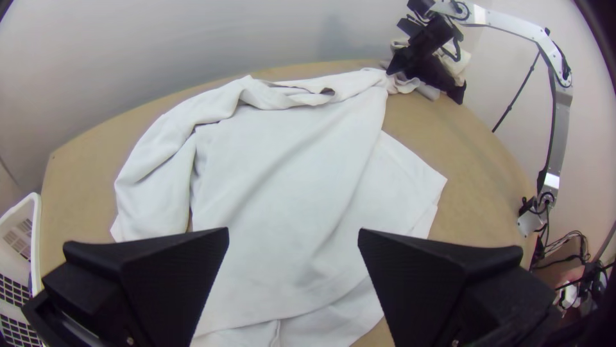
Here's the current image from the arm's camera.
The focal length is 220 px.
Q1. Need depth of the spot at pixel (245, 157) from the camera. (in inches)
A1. Roughly 11.8 inches

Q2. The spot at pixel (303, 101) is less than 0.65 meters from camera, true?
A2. Yes

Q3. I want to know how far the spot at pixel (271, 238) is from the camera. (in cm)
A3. Roughly 25.7 centimeters

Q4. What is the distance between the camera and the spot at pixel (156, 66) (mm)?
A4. Roughly 442 millimeters

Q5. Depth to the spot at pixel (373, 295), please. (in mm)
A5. Roughly 223 millimeters

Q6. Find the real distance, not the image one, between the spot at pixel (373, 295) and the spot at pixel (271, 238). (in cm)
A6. Roughly 14.2 centimeters

